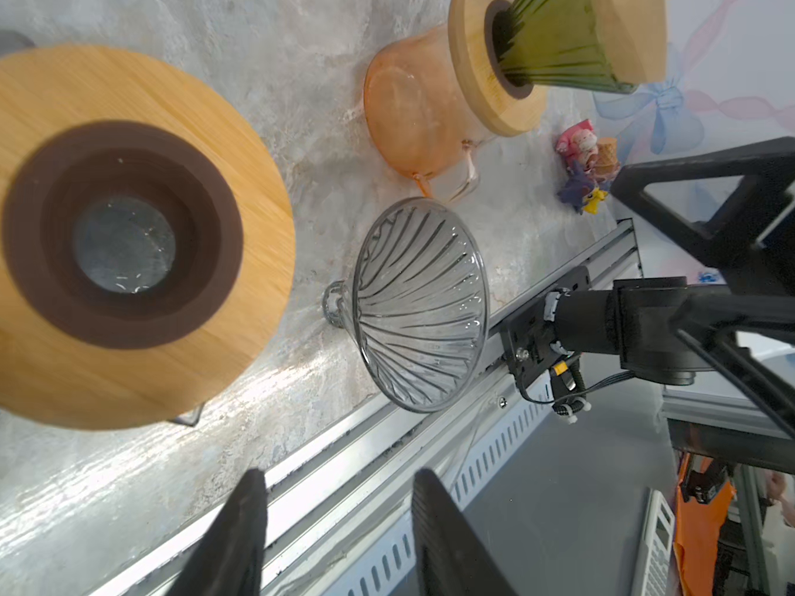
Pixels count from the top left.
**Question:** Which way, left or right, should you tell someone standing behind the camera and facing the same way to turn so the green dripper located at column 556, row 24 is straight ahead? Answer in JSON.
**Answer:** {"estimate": "right"}

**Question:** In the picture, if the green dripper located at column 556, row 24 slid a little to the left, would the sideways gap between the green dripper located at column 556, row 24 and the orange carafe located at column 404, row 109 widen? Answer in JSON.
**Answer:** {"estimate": "no"}

